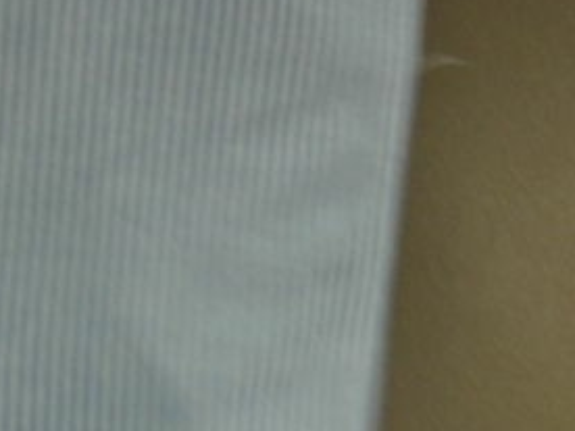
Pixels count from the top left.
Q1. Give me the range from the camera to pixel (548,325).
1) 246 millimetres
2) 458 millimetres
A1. 1

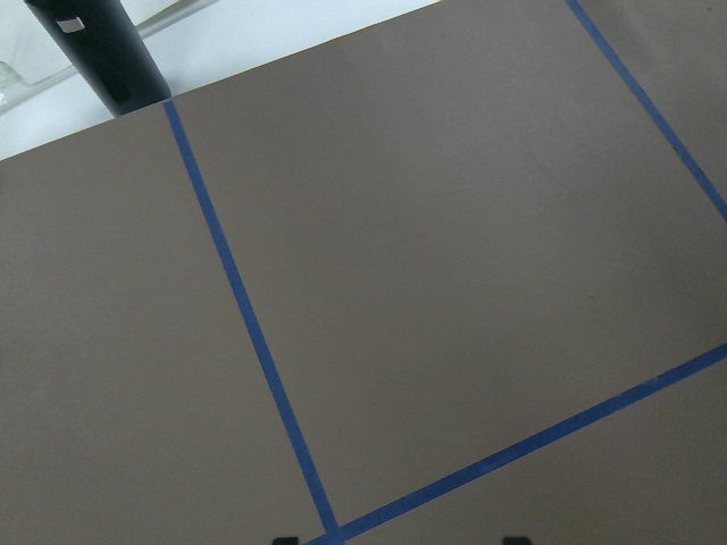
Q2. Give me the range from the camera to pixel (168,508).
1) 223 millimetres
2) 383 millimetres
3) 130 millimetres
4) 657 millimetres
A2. 2

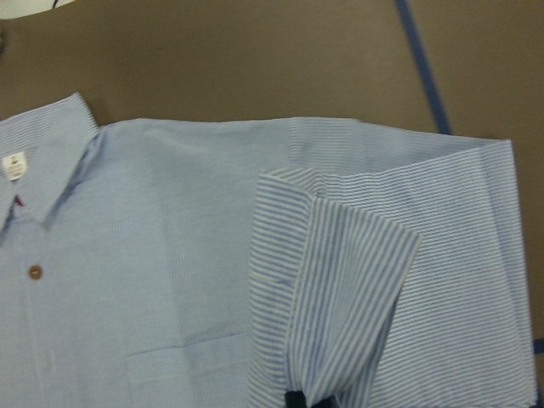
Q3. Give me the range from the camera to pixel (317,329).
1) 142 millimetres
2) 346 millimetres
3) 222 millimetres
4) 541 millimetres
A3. 1

